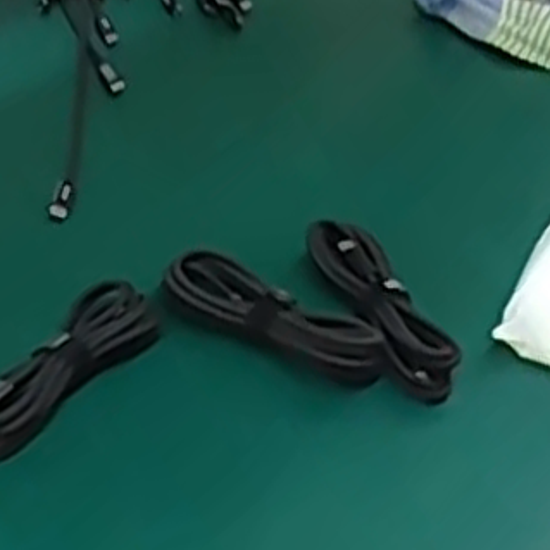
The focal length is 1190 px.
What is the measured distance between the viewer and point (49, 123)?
651 mm

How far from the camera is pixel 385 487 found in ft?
1.630

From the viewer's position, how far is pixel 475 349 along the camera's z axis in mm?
563

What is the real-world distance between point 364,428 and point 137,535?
0.112m

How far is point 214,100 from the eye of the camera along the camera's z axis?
2.337ft

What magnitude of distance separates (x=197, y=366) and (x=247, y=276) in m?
0.050

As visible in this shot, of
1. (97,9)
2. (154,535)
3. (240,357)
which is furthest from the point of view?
(97,9)

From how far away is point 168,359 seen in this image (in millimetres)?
536

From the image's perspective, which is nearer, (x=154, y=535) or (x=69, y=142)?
(x=154, y=535)

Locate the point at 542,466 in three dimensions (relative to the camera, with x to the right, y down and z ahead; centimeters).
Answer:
(11.4, 8.2, 51.2)

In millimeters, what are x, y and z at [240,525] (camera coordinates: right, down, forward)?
(-14, 101, 482)

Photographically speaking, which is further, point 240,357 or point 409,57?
point 409,57

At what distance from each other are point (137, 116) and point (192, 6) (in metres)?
0.130

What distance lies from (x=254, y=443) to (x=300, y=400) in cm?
3.4

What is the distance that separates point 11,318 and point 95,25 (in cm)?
27.3

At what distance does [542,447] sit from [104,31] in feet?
1.269

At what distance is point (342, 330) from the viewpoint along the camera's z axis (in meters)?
0.532

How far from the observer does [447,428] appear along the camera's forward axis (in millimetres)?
525

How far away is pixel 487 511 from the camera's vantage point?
493 millimetres

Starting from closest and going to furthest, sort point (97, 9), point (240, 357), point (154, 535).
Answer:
point (154, 535) < point (240, 357) < point (97, 9)

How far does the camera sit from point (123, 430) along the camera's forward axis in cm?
51.2

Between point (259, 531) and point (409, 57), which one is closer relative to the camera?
point (259, 531)

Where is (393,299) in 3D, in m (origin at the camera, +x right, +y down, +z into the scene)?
(0.055, 0.011, 0.557)
